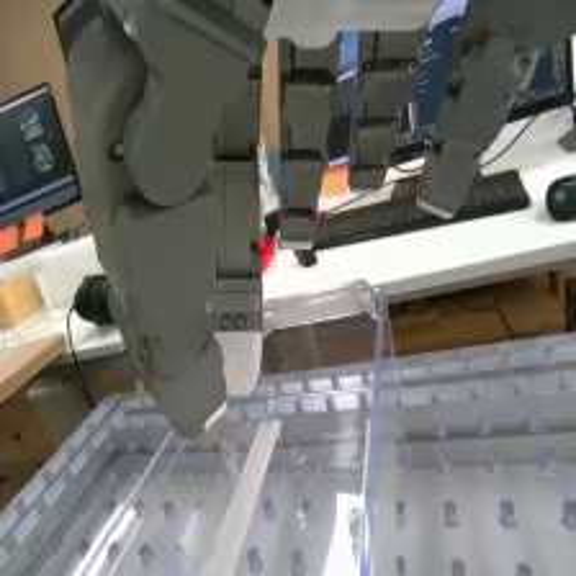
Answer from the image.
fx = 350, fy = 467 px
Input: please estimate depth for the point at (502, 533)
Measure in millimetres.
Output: 156 mm
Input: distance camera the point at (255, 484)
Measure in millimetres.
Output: 212 mm
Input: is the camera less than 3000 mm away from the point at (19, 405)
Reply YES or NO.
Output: YES
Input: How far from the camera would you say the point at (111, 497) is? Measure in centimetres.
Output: 26.8 cm
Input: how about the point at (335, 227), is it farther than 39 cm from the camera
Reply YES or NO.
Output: YES
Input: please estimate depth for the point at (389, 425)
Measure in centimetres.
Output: 17.0 cm
